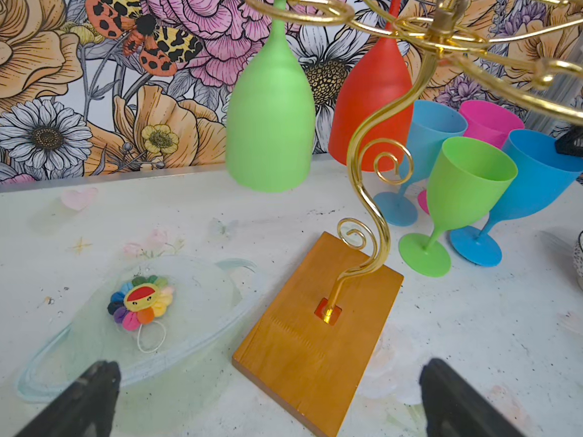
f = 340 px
**How far are you from the flower charm at [142, 301]? Measure from the fingertips.**
about 339 mm

